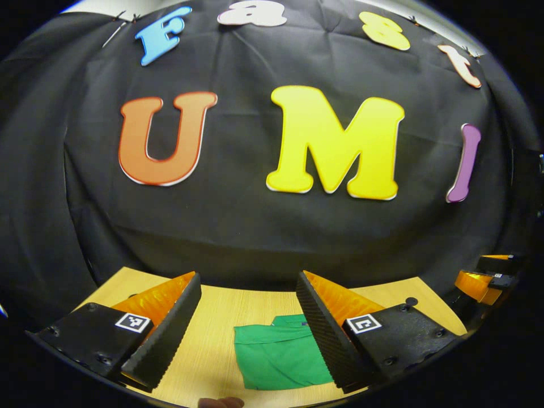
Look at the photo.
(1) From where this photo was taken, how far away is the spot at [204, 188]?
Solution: 40 centimeters
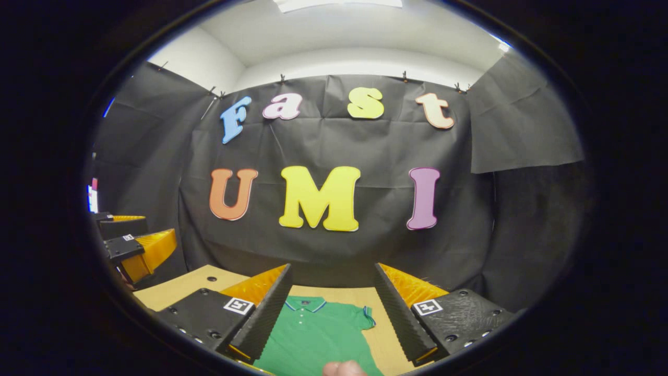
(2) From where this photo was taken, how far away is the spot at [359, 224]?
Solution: 71 centimeters
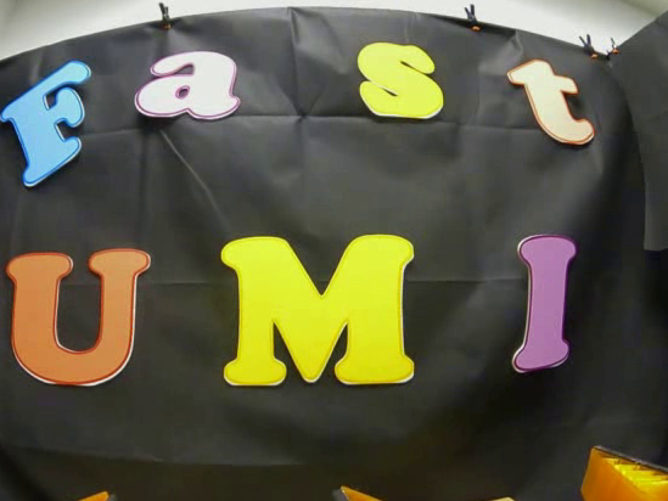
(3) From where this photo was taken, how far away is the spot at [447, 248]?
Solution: 65 centimeters
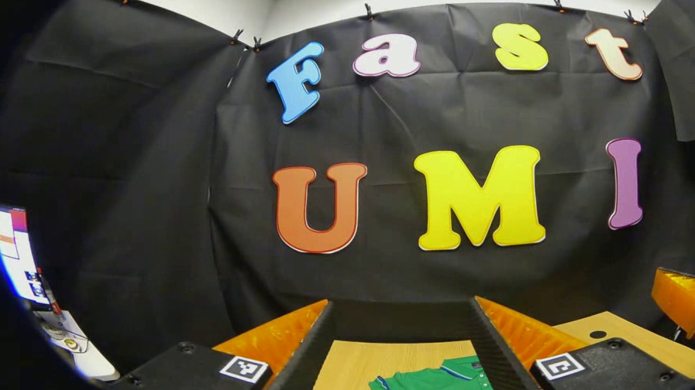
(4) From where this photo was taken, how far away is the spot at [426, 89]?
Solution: 63 centimeters
